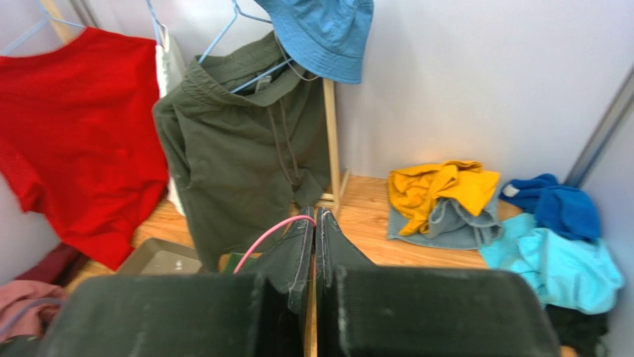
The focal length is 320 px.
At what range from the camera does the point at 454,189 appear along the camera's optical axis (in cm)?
64.3

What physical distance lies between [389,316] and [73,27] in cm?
96.7

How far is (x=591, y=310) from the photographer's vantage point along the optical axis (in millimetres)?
532

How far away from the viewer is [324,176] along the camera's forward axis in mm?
839

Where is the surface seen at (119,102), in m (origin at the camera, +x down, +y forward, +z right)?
(-0.186, 0.790, -0.483)

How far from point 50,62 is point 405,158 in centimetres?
85.2

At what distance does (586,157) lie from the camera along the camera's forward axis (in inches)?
26.89

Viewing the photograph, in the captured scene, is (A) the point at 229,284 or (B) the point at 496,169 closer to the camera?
(A) the point at 229,284

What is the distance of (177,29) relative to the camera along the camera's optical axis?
78.2cm

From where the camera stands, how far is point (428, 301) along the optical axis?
3.2cm

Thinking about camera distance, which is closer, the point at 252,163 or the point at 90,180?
the point at 252,163

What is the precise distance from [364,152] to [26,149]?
78.7 centimetres

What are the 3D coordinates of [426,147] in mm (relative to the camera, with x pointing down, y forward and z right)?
(-76, 799, 284)

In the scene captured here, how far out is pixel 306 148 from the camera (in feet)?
2.477

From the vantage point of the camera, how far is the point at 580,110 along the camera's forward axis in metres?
0.634

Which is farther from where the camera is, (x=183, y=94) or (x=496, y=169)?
(x=496, y=169)

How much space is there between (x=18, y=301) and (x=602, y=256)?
1.139 m

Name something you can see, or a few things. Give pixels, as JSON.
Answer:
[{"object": "pink cable", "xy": [275, 227]}]
